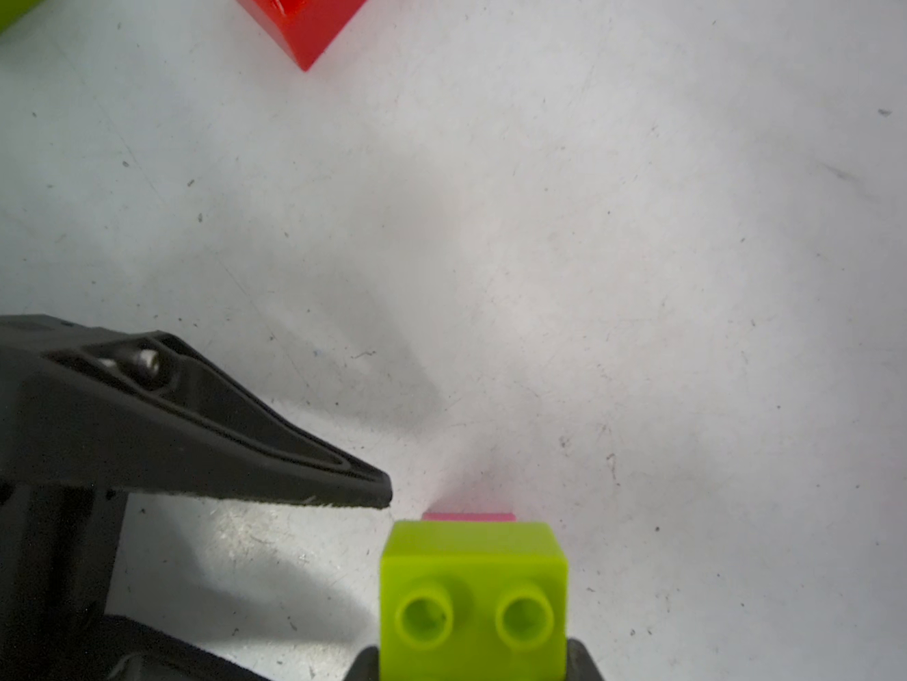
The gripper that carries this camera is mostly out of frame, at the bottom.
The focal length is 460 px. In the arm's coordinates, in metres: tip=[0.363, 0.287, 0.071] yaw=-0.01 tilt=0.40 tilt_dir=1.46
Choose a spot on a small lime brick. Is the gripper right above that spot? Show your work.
Small lime brick: at (475, 581)
Where the gripper would land: (472, 671)
Offset right in the image ≈ 0.000 m
Offset up in the image ≈ 0.025 m
Image right, in the arm's axes = (cos(yaw), sin(yaw)) = (cos(-0.01), sin(-0.01)) = (1.000, -0.010)
Image up, in the arm's axes = (-sin(yaw), cos(yaw)) = (0.010, 1.000)
Move = offset right × image right + offset up × image up = 0.000 × (1.000, -0.010) + 0.025 × (0.010, 1.000) = (0.000, 0.025) m
Goal = tip + move = (0.363, 0.287) + (0.000, 0.025) = (0.363, 0.312) m
Distance to move = √(0.000² + 0.025²) = 0.025 m
Lined up (within 0.02 m)? 0.025 ≥ 0.02, so no
